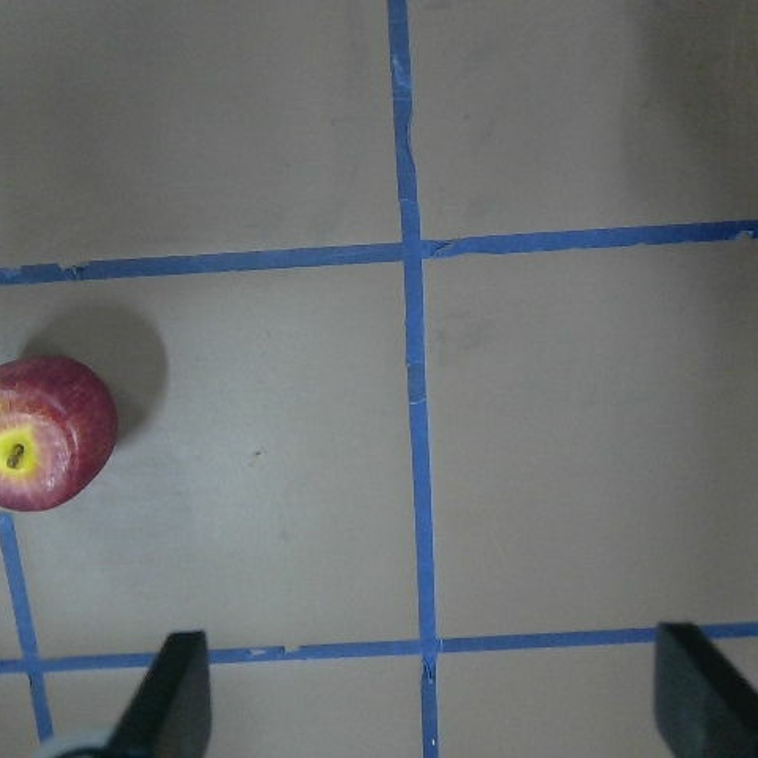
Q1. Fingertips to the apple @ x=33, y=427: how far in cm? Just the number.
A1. 26.1

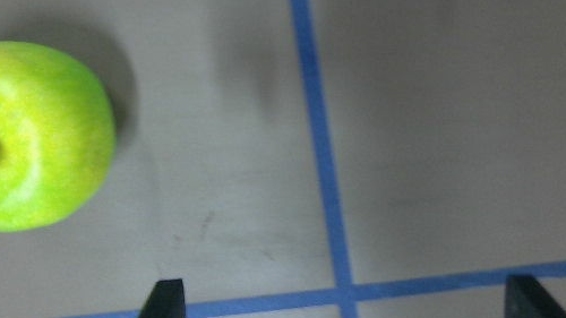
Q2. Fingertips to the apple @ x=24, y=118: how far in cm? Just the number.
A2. 14.5

